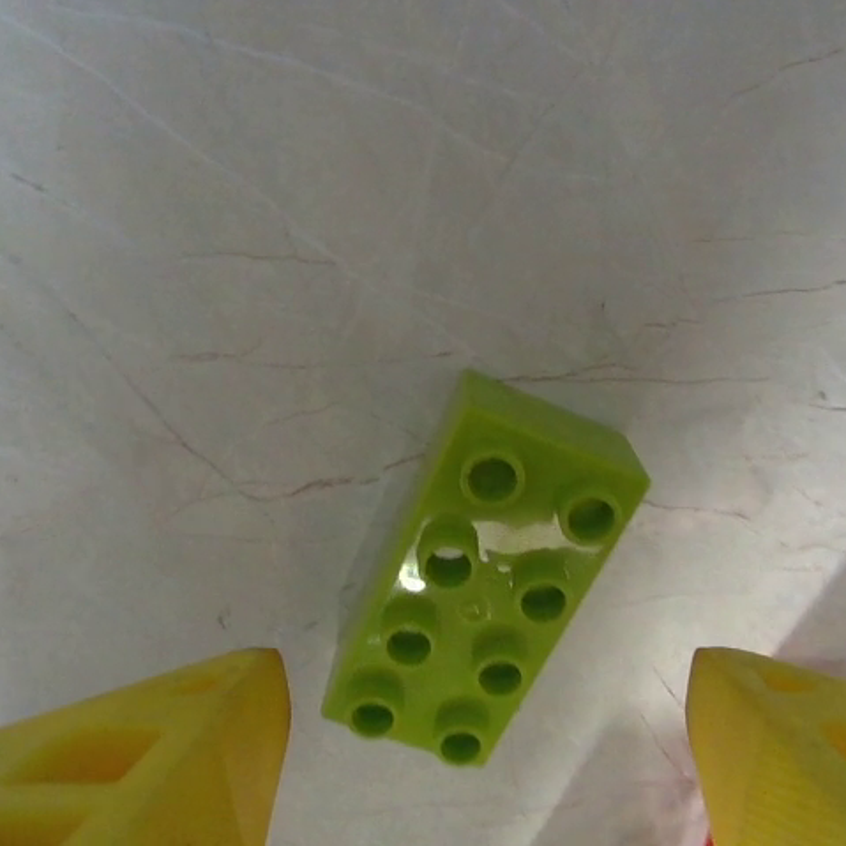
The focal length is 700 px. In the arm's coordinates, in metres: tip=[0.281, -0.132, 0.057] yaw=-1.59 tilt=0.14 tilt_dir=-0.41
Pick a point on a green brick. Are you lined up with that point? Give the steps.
Green brick: pixel (488, 567)
Going straight down, the gripper lands at: (479, 607)
Offset right in the image ≈ 0.002 m
Offset up in the image ≈ 0.007 m
Image right, in the arm's axes = (cos(yaw), sin(yaw)) = (cos(-1.59), sin(-1.59)) = (-0.019, -1.000)
Image up, in the arm's axes = (-sin(yaw), cos(yaw)) = (1.000, -0.019)
Move = offset right * image right + offset up * image up = 0.002 * (-0.019, -1.000) + 0.007 * (1.000, -0.019) = (0.007, -0.002) m
Target = tip + move = (0.281, -0.132) + (0.007, -0.002) = (0.288, -0.134) m
Length of the move = sqrt(0.007^2 + (-0.002)^2) = 0.007 m
Lined up (within 0.02 m)? 0.007 < 0.02, so yes
